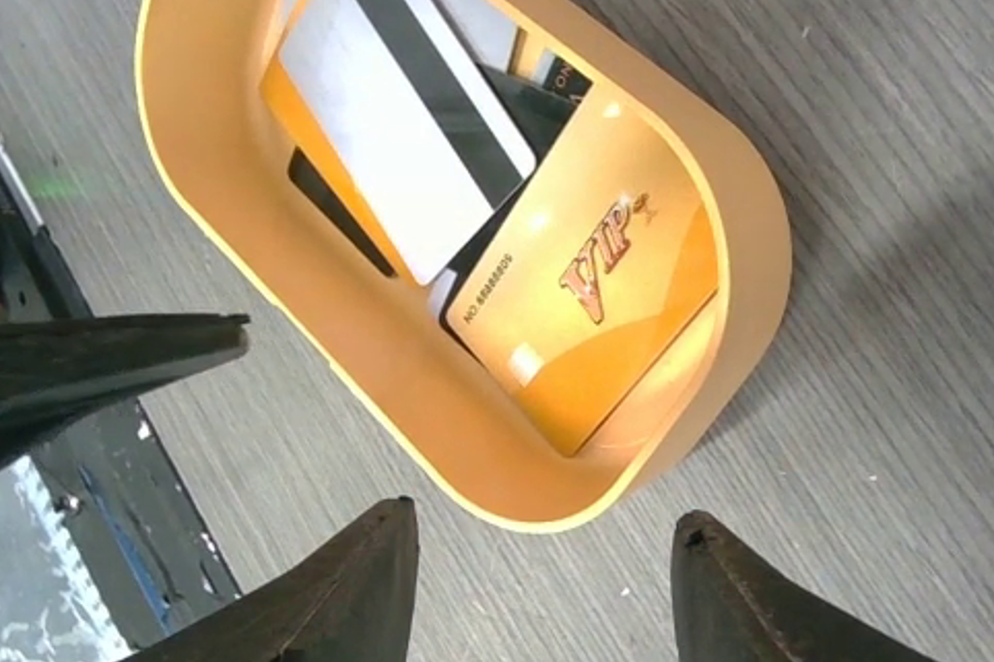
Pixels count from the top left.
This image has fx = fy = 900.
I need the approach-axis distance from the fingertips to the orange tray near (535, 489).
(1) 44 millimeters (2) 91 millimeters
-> (1)
